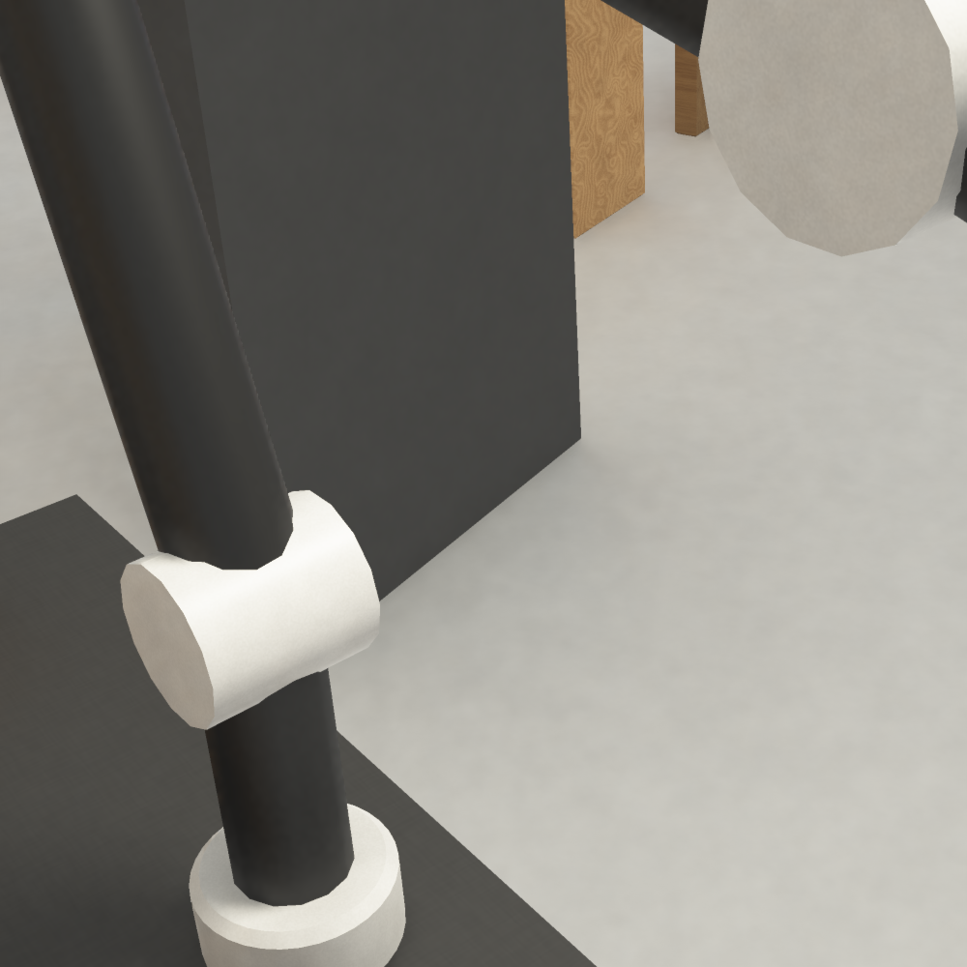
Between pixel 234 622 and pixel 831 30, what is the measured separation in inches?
11.16

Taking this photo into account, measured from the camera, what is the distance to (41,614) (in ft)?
2.56

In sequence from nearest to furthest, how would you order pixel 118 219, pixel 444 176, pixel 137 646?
pixel 118 219
pixel 137 646
pixel 444 176

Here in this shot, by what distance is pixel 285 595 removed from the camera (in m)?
0.50

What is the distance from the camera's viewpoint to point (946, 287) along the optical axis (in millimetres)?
2472

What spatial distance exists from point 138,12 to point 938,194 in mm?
285

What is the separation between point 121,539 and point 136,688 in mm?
124

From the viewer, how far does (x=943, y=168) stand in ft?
0.86

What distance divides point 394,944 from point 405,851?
0.178 ft

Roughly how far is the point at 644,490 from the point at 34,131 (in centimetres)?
161.5

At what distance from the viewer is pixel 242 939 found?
21.95 inches

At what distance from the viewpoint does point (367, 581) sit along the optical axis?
0.52m

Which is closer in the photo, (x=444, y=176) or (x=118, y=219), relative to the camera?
(x=118, y=219)

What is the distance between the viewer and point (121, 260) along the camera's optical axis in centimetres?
47.3

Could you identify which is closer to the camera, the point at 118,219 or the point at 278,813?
the point at 118,219

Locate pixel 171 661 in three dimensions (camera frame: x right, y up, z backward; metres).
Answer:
(-0.095, -0.054, -0.513)

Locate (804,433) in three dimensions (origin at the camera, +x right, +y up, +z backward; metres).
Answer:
(0.407, 0.063, -2.139)

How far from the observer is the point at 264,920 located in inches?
22.06

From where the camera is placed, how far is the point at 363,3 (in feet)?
5.21

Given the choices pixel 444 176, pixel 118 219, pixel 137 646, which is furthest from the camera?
pixel 444 176

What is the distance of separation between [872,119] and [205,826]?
0.46 meters

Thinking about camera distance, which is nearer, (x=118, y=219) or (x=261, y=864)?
(x=118, y=219)

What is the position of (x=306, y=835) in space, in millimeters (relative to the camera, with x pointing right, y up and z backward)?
(-58, -115, -552)
